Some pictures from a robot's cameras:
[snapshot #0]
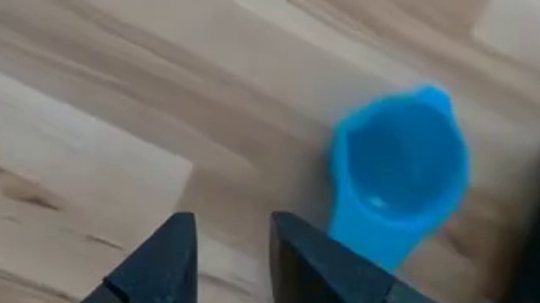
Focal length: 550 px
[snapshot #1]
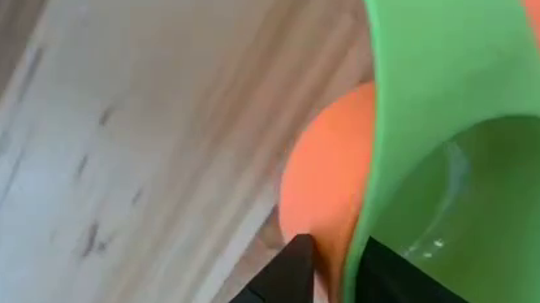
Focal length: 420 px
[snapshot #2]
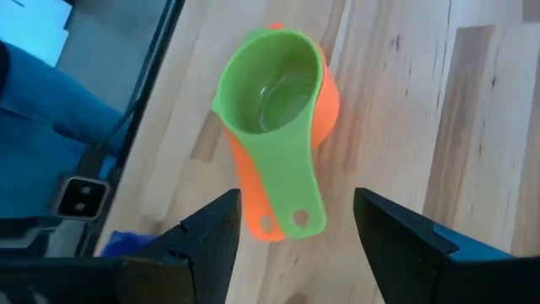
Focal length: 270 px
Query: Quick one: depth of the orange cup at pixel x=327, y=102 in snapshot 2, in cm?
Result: I'd estimate 18.0 centimeters.
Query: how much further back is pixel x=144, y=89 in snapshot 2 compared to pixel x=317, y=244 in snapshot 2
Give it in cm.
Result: Estimated 15.7 centimeters.
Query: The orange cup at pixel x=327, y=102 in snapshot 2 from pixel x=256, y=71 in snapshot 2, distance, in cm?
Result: That's roughly 6.8 centimeters.
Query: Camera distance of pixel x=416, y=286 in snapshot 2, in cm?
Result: It's 6.8 centimeters away.
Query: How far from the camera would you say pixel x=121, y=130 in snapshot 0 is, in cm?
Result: Pixel x=121, y=130 in snapshot 0 sits about 28.4 centimeters away.
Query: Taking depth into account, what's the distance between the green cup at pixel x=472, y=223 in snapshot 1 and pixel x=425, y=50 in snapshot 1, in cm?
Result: They're about 7.2 centimeters apart.
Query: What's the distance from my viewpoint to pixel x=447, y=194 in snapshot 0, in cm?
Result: 30.0 centimeters from the camera.
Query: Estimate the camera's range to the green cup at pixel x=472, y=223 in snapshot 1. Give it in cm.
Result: Around 13.5 centimeters.
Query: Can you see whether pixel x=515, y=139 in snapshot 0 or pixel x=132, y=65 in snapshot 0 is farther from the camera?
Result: Pixel x=515, y=139 in snapshot 0 is further.
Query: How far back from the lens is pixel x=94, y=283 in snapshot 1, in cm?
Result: 14.4 centimeters or so.
